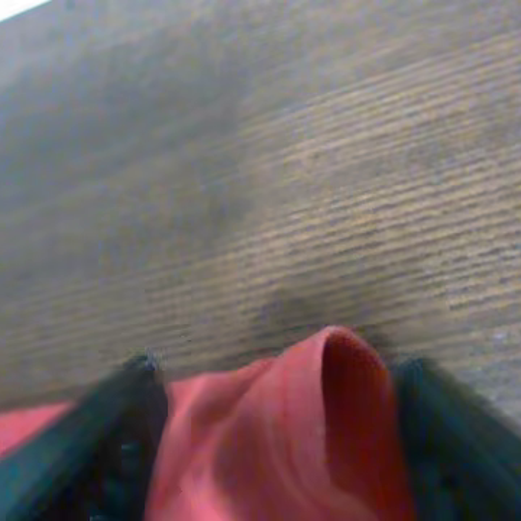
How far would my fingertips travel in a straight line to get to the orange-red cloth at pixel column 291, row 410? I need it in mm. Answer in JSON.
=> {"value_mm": 5}
